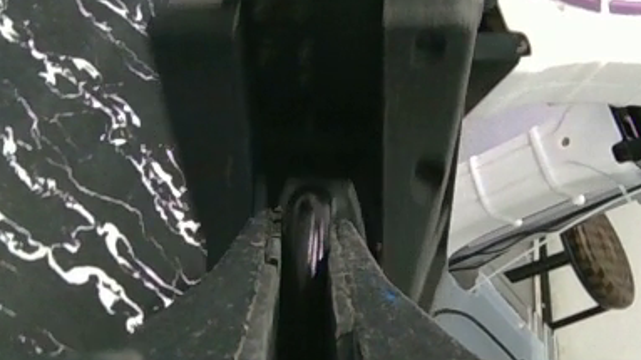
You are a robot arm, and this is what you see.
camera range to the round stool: 187 centimetres.
